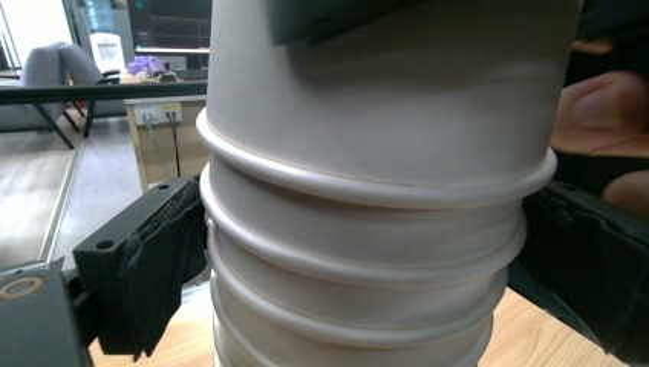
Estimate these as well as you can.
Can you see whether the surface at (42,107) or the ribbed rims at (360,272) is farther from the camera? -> the surface at (42,107)
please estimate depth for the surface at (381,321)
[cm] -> 5.9 cm
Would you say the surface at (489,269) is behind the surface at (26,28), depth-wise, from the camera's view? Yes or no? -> no
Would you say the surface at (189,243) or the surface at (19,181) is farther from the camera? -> the surface at (19,181)
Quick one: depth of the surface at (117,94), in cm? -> 91.2 cm
